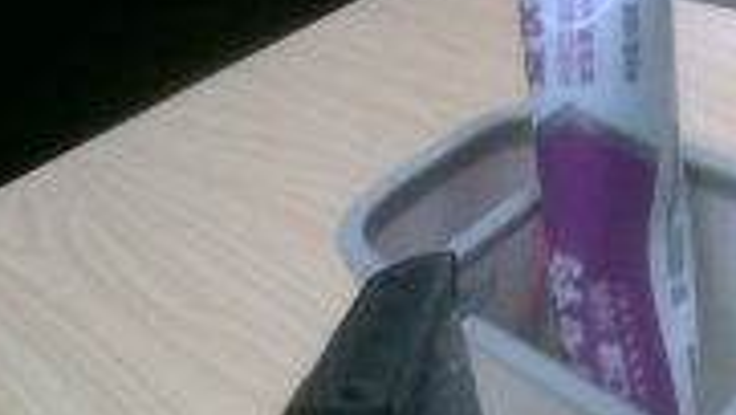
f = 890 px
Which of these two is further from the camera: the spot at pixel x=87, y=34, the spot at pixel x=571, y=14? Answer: the spot at pixel x=87, y=34
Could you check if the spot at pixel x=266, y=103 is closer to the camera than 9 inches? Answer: nope
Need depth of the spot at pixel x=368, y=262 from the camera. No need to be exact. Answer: ~8 inches
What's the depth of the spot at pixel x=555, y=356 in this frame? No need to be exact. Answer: ~8 inches
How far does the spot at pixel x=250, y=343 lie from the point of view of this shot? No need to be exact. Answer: ~15 inches
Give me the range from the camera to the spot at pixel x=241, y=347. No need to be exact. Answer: ~15 inches
